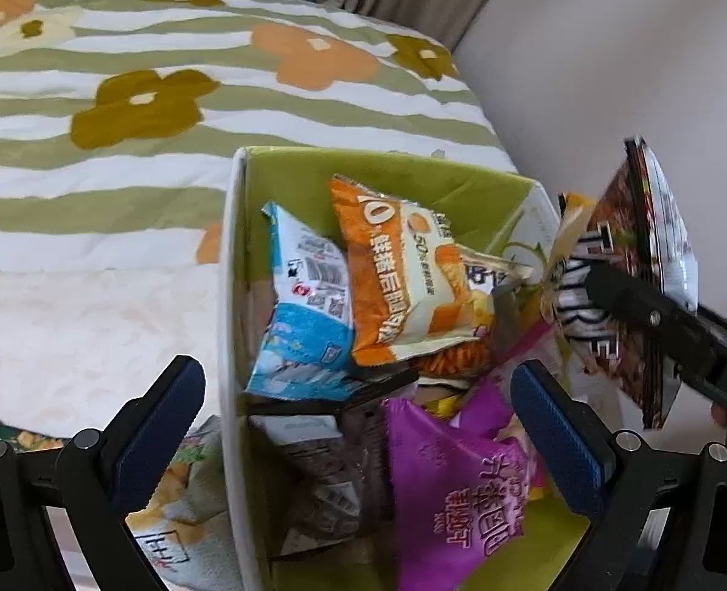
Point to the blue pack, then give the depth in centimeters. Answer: <299, 334>, 22.4 cm
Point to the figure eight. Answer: I can't find the figure eight in this picture.
